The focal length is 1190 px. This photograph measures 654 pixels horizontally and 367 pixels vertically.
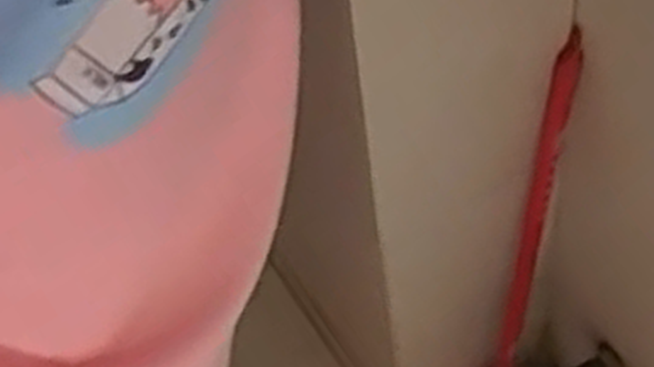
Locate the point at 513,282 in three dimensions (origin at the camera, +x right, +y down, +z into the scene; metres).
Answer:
(0.174, 0.092, 1.100)

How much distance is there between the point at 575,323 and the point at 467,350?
0.114 meters

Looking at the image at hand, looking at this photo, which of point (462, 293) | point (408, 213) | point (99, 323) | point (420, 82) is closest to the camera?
point (99, 323)

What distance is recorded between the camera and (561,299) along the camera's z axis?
3.865 feet

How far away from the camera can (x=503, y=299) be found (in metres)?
1.116

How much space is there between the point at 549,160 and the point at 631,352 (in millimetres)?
199

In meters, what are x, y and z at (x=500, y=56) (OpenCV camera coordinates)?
(0.130, -0.095, 0.890)

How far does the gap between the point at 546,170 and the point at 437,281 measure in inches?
5.55

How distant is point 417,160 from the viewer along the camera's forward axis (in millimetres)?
941

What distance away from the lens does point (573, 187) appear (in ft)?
3.307

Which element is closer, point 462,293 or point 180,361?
point 180,361

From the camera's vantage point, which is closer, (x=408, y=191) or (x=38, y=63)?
(x=38, y=63)

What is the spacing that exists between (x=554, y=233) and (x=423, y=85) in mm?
259

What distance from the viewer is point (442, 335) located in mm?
1117

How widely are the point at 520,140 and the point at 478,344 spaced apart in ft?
0.906

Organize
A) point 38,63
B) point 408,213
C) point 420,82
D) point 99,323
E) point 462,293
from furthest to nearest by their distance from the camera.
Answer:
point 462,293 > point 408,213 > point 420,82 > point 99,323 > point 38,63

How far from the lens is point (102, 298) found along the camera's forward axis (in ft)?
1.039

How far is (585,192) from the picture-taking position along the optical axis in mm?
995

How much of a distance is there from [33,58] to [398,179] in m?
0.739

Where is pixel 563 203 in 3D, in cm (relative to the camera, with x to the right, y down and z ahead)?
(20.7, 1.7, 103.7)

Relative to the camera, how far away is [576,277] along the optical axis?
1088 millimetres

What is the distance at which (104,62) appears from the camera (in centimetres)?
23.3
